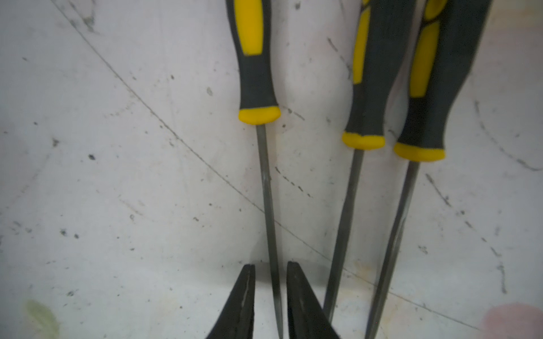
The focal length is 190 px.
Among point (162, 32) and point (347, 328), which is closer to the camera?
point (162, 32)

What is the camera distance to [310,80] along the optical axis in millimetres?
81

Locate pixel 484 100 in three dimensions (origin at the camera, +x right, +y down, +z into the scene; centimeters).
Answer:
(9.4, -2.7, 8.2)

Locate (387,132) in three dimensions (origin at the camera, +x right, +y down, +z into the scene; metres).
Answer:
(0.053, -0.014, 0.086)

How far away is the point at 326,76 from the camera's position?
8.1cm

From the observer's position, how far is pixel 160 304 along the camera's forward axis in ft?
0.34

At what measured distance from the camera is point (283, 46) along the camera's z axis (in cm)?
7.8

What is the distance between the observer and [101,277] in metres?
0.10

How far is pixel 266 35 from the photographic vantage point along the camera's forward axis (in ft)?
0.22

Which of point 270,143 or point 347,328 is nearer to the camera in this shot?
point 270,143

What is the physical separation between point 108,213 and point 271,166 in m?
0.08

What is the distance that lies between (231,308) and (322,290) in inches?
2.27

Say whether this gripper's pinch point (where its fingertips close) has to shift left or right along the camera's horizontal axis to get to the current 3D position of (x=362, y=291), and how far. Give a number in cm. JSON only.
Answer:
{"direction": "right", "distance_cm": 5.0}

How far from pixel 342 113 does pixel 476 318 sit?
132mm

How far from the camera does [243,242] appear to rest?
0.10 m

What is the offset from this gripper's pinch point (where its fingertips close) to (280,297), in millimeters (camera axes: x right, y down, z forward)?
(6, 16, 8)

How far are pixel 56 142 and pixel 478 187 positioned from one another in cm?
19.9

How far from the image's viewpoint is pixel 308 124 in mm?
85

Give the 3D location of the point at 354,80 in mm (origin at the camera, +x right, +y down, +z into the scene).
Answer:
(33, -31, 74)

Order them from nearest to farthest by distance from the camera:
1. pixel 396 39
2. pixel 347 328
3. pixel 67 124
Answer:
pixel 396 39
pixel 67 124
pixel 347 328

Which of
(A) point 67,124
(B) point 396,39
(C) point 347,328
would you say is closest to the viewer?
(B) point 396,39

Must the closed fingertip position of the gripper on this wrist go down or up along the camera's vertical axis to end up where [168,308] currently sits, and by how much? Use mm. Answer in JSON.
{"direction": "down", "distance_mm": 23}

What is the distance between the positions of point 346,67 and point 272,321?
0.13m

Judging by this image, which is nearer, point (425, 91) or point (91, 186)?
point (425, 91)

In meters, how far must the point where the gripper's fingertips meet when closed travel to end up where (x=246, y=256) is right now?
0.01

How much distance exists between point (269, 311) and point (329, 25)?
0.13m

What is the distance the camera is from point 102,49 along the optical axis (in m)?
0.08
